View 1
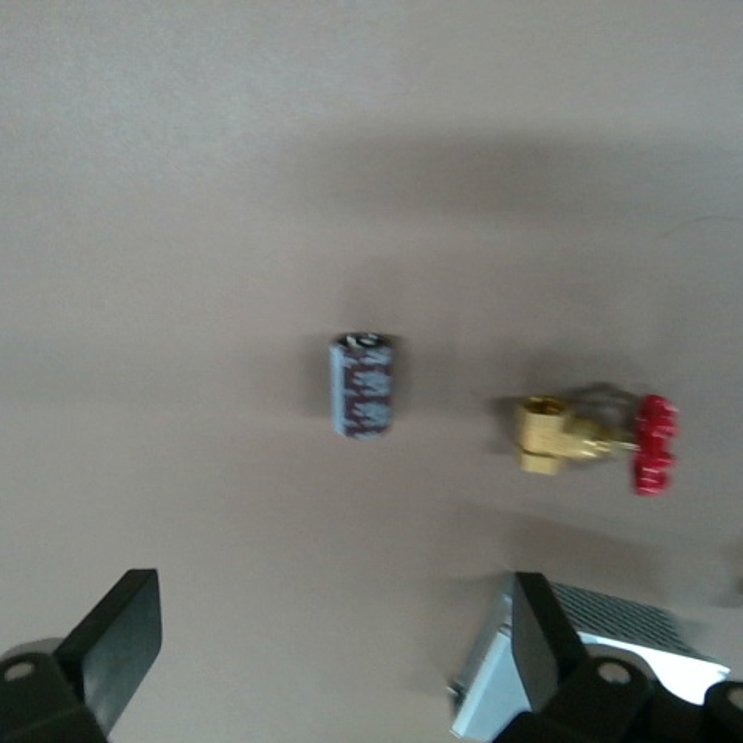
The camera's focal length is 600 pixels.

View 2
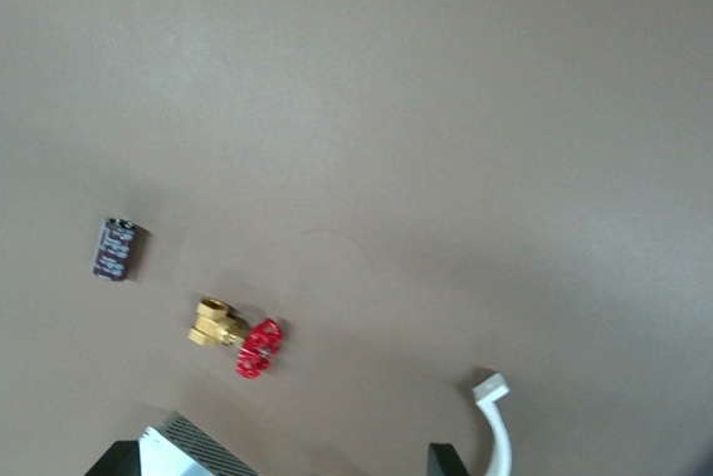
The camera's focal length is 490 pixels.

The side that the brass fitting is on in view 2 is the left.
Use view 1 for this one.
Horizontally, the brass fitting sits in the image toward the right.
